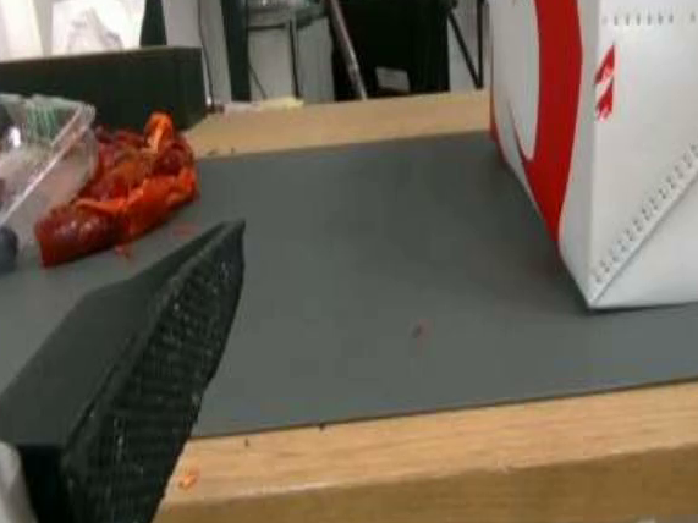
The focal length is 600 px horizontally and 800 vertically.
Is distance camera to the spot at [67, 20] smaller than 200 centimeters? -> Yes.
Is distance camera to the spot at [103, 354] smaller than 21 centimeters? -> Yes.
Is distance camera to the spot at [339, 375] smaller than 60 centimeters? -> Yes.
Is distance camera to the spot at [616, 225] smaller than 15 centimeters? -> No.
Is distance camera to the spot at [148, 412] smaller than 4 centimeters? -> No.
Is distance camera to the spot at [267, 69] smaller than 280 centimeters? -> Yes.
